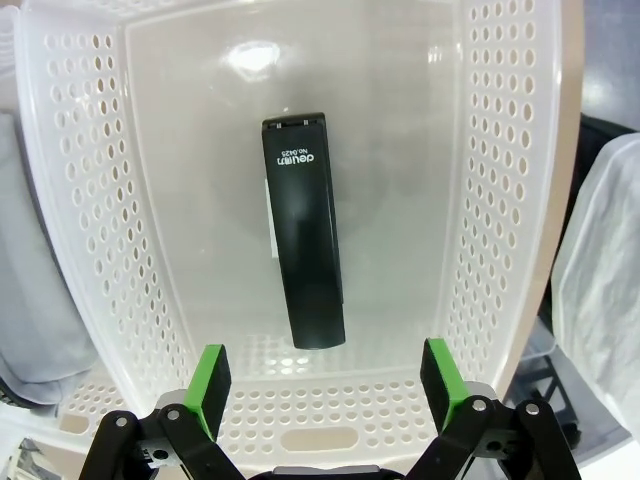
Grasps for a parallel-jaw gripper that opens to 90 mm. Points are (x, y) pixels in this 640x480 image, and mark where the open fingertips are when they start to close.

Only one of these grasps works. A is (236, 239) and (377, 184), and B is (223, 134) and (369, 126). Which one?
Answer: A

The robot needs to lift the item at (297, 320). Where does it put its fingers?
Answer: [[261, 231], [354, 221]]

